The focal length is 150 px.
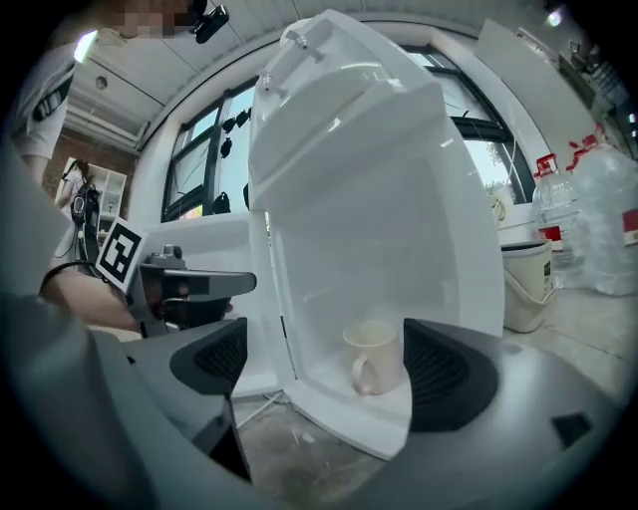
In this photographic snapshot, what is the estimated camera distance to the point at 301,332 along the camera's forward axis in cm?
26.7

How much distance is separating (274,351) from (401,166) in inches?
13.51

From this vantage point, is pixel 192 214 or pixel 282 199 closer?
pixel 282 199

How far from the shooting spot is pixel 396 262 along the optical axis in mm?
273

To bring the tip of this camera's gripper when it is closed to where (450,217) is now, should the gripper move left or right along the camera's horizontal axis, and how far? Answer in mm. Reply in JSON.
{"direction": "right", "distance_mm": 113}

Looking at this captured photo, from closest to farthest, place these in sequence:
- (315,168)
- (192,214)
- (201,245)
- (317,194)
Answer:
(315,168) → (317,194) → (201,245) → (192,214)

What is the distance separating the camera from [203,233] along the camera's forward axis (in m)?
0.230

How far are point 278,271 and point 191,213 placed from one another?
158.5cm

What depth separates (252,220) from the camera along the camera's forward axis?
10.01 inches

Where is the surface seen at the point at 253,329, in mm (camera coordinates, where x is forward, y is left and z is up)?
(255, 128, -151)

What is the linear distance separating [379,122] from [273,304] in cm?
29.3

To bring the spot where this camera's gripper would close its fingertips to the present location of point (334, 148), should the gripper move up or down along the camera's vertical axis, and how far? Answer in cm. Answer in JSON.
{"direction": "up", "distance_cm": 15.3}

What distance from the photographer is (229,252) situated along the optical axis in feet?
0.845

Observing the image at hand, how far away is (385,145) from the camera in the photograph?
122mm

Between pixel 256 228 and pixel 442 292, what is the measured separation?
0.338 metres

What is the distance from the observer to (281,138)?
14.5cm

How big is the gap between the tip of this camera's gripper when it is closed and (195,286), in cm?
12.4

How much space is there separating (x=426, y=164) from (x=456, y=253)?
8.3 centimetres

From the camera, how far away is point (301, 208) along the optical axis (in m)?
0.233

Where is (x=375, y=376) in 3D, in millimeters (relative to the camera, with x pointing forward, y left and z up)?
(161, -74, -169)

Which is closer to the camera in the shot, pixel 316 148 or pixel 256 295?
pixel 316 148

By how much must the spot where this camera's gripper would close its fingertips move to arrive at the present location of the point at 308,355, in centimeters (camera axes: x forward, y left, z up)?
(15.8, 1.6, -15.7)

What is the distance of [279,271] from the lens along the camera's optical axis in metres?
0.260

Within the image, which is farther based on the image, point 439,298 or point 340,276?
point 340,276

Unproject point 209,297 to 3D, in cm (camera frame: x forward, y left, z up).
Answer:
(13.4, 11.6, -4.9)

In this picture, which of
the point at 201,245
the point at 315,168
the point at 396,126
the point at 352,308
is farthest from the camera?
the point at 352,308

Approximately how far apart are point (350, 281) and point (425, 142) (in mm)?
270
